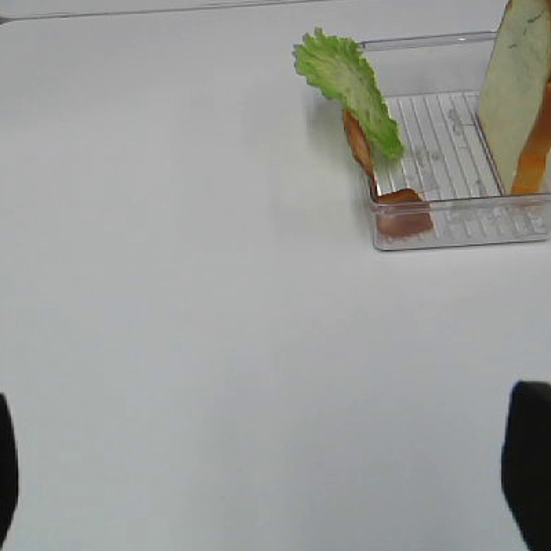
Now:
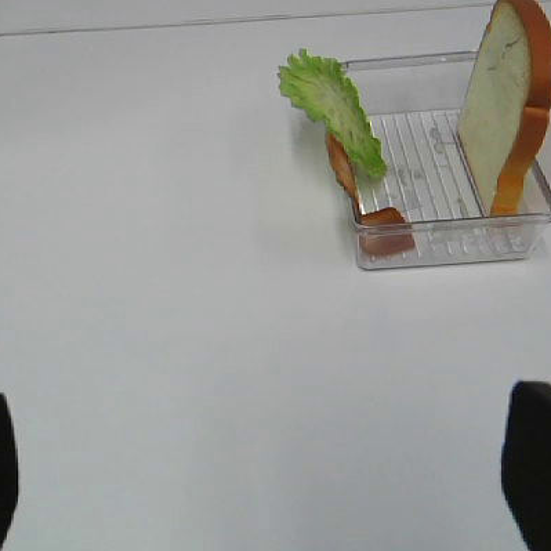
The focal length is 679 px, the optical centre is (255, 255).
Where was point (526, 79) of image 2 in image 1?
[549, 54]
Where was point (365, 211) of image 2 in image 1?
[381, 193]
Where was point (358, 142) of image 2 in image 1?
[375, 123]
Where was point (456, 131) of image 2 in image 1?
[475, 113]
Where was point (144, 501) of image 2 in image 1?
[156, 481]
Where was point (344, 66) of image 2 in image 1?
[360, 47]
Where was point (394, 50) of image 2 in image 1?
[411, 32]
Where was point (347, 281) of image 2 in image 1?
[363, 262]
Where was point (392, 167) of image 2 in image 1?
[410, 149]
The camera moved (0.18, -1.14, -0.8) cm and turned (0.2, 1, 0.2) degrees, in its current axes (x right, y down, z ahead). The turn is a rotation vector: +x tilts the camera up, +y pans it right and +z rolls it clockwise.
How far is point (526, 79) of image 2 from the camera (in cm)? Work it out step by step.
Same point in image 1: (549, 54)
Lens distortion: small
With the camera's turn undone = (549, 54) rotated by (-0.2, -1, -0.2) degrees = (534, 57)
Shift in y = 57 − 79 = -22 px
Pixels from centre = 57 − 255 = -198 px
Depth = (focal length × move down − pixels from centre × move ahead) ÷ shift = (679 × (-1.14) − (-198) × (-0.8)) ÷ (-22) = (-774.06 − 158.4) ÷ (-22) = -932.46 ÷ (-22) = 42.4 cm
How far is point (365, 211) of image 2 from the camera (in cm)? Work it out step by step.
Same point in image 1: (381, 193)
Lens distortion: small
With the camera's turn undone = (381, 193) rotated by (-0.2, -1, -0.2) degrees = (369, 195)
Shift in y = 195 − 211 = -16 px
Pixels from centre = 195 − 255 = -60 px
Depth = (focal length × move down − pixels from centre × move ahead) ÷ shift = (679 × (-1.14) − (-60) × (-0.8)) ÷ (-16) = (-774.06 − 48) ÷ (-16) = -822.06 ÷ (-16) = 51.4 cm
